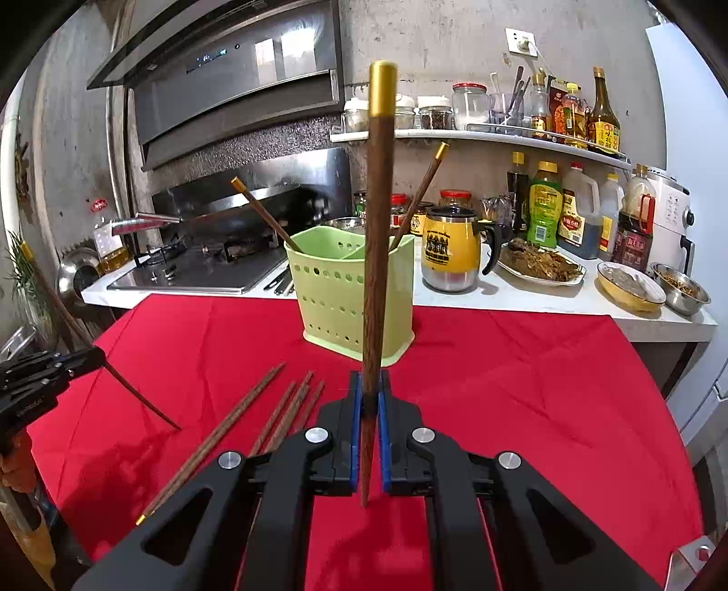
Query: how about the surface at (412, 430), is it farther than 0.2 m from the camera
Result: No.
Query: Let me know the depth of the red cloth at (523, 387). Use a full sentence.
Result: The estimated depth of the red cloth at (523, 387) from the camera is 0.266 m.
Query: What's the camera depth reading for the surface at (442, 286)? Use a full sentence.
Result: By my estimate, the surface at (442, 286) is 0.456 m from the camera.
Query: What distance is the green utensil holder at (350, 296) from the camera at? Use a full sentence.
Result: The z-distance from the camera to the green utensil holder at (350, 296) is 0.290 m.
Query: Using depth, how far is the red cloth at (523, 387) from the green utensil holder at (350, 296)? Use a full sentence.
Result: In the real scene, the red cloth at (523, 387) and the green utensil holder at (350, 296) are separated by 0.214 m, point to point.
